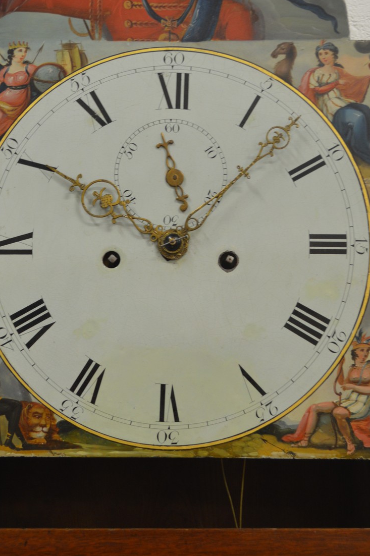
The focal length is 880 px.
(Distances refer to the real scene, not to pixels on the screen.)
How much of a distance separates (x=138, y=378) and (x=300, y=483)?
0.30 meters

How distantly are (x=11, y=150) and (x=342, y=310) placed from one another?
39 cm

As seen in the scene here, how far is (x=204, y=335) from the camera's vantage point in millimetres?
913

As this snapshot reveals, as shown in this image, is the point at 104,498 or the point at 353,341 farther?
the point at 104,498

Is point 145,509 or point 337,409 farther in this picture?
point 145,509

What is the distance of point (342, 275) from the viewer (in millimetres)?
914

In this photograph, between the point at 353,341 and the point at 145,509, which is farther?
the point at 145,509

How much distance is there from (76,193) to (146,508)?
1.31 feet

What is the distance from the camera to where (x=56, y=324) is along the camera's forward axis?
0.92m

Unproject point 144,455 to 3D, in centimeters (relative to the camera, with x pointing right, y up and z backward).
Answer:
(-4, -18, -90)

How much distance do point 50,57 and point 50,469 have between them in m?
0.49

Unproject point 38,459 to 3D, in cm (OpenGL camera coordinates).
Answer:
(-18, -22, -107)

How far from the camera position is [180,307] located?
92 centimetres

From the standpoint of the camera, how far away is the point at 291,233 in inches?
36.3

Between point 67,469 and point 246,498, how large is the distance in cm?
22

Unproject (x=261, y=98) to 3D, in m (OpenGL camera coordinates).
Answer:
(0.08, 0.19, -0.94)

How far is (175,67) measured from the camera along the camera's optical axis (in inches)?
37.4

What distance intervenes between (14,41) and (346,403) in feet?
1.72

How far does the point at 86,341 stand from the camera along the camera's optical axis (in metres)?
0.91

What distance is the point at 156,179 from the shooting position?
0.94m

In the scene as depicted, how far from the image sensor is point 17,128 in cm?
94
